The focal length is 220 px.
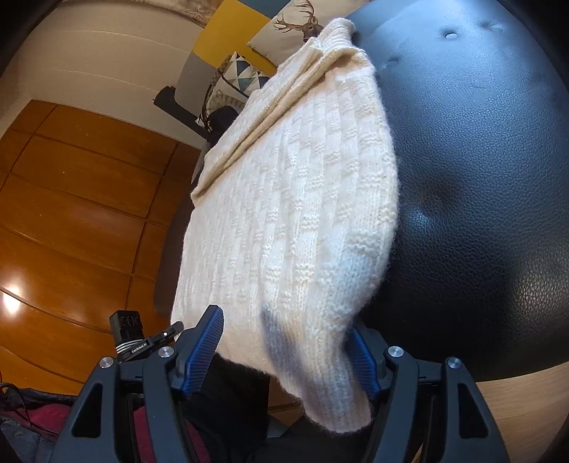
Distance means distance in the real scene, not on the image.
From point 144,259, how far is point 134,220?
0.258 metres

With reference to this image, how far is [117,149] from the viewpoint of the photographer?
1.081 meters

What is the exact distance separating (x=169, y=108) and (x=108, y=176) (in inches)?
23.35

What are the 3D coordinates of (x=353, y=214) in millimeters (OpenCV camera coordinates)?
(42, -19, 121)

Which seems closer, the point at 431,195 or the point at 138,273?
the point at 431,195

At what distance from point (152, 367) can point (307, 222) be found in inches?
5.19

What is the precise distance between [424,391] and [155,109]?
1720mm

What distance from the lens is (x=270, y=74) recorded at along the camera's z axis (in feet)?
2.170

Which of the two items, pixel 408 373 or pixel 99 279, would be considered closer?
pixel 408 373

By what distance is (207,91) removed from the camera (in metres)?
0.767

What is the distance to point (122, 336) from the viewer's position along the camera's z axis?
0.261 m

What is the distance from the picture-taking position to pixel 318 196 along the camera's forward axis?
154mm

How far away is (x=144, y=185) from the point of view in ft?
3.888

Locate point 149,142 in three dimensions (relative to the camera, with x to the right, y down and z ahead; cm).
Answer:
(-96.5, -77.1, 123.7)

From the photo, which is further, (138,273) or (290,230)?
(138,273)

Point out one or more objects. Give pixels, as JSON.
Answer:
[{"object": "seat", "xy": [480, 178]}]

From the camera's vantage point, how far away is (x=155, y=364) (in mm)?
63

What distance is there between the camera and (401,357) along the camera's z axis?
73 mm
